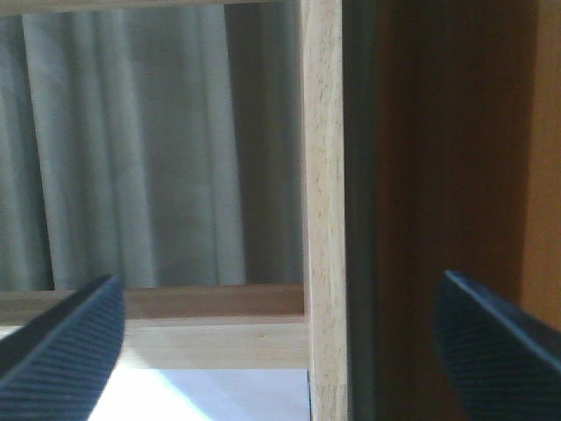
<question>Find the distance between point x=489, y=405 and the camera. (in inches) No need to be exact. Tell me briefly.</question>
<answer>Point x=489, y=405 sits 3 in from the camera.</answer>
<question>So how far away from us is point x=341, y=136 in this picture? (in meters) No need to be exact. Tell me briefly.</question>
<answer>In camera coordinates, point x=341, y=136 has a depth of 0.18 m.</answer>
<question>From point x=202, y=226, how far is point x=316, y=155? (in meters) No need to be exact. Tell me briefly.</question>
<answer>Point x=316, y=155 lies at a distance from point x=202, y=226 of about 0.46 m.</answer>
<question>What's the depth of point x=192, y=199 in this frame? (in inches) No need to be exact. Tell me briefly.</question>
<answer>The camera is separated from point x=192, y=199 by 24 in.</answer>
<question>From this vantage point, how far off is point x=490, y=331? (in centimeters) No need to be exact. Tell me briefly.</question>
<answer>Point x=490, y=331 is at a depth of 9 cm.</answer>
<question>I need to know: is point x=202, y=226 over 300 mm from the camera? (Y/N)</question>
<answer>Y</answer>
